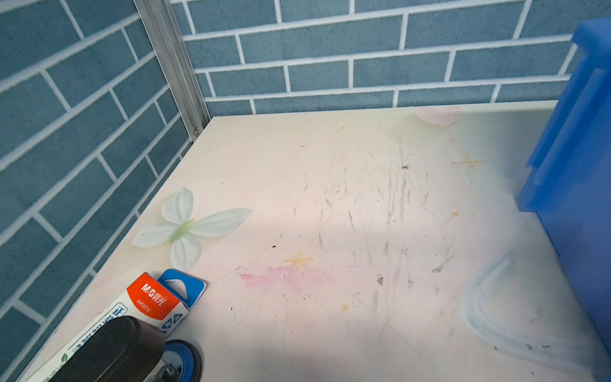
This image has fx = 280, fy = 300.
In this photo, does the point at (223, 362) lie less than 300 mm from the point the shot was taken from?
Yes

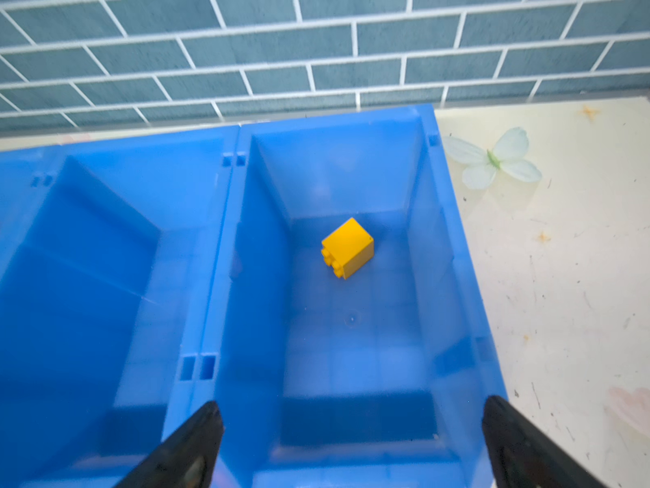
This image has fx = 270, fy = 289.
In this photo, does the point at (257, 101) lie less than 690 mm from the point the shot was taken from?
Yes

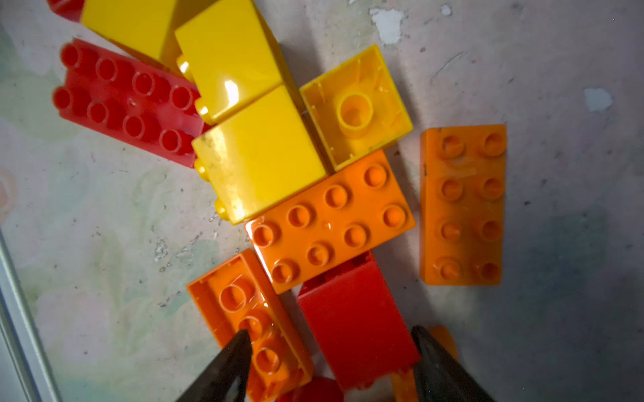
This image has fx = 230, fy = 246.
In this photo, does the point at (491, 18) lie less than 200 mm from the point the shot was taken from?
Yes

